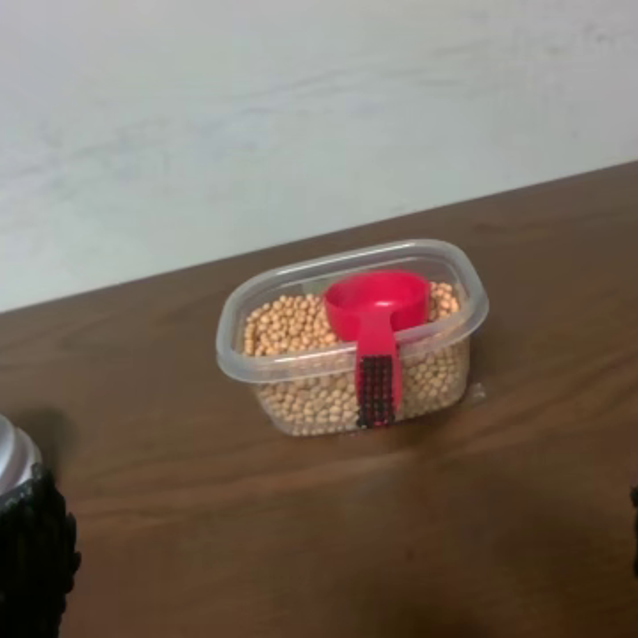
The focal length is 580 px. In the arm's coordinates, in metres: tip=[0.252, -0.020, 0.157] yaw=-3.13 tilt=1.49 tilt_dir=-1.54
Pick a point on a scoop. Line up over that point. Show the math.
Scoop: pixel (374, 319)
Where the gripper would land: below the picture
Error right in the picture ≈ -0.001 m
Error up in the picture ≈ 0.203 m
Picture right, in the arm's axes = (cos(yaw), sin(yaw)) = (cos(-3.13), sin(-3.13)) = (-1.000, -0.012)
Picture up, in the arm's axes = (-sin(yaw), cos(yaw)) = (0.012, -1.000)
Move = error right · picture right + error up · picture up = -0.001 · (-1.000, -0.012) + 0.203 · (0.012, -1.000) = (0.003, -0.203) m
New position = tip + move = (0.252, -0.020) + (0.003, -0.203) = (0.255, -0.223) m
Length of the move = √(0.003² + (-0.203)²) = 0.203 m
Lined up before the move (within 0.02 m)? 0.203 ≥ 0.02, so no
